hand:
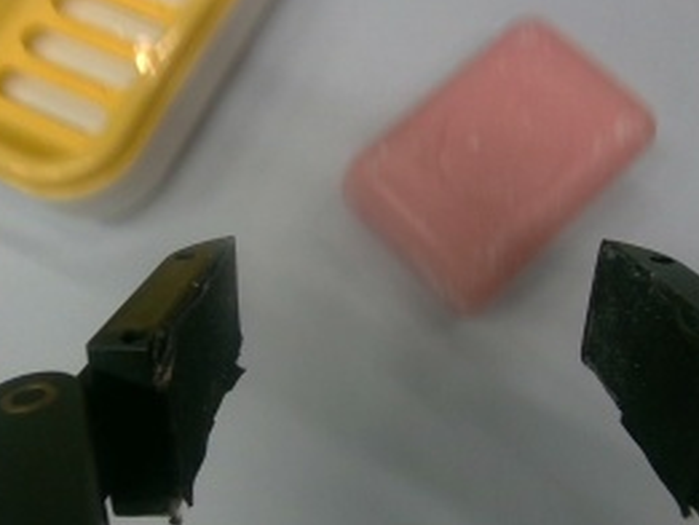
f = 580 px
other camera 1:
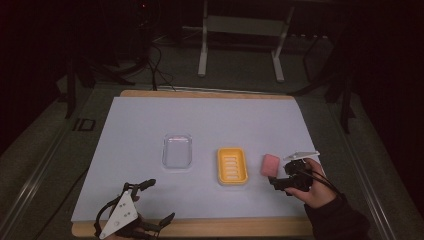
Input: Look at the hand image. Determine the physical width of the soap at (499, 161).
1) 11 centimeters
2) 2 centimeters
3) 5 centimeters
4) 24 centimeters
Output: 3
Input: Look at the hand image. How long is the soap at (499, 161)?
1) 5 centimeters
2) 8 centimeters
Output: 2
